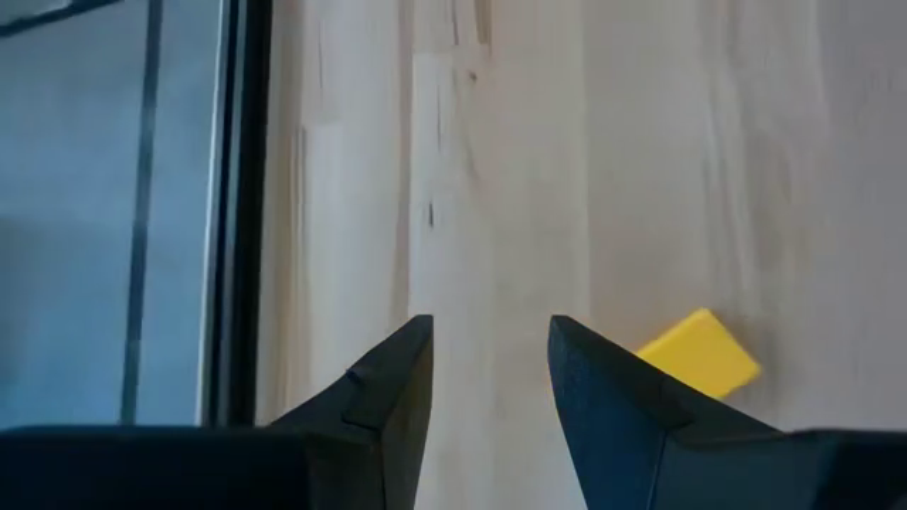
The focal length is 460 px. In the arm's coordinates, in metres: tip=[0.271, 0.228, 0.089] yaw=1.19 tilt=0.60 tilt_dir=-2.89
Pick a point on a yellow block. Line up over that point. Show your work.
Yellow block: at (697, 356)
Going straight down, the gripper lands at: (568, 329)
Gap right in the image ≈ 0.050 m
Gap up in the image ≈ -0.009 m
Image right, in the arm's axes = (cos(yaw), sin(yaw)) = (cos(1.19), sin(1.19)) = (0.372, 0.928)
Image up, in the arm's axes = (-sin(yaw), cos(yaw)) = (-0.928, 0.372)
Move = gap right · image right + gap up · image up = 0.050 · (0.372, 0.928) + (-0.009) · (-0.928, 0.372) = (0.027, 0.043) m
New position = tip + move = (0.271, 0.228) + (0.027, 0.043) = (0.298, 0.271) m
Length of the move = √(0.027² + 0.043²) = 0.051 m
Lined up to begin with (within 0.02 m)? 0.051 ≥ 0.02, so no
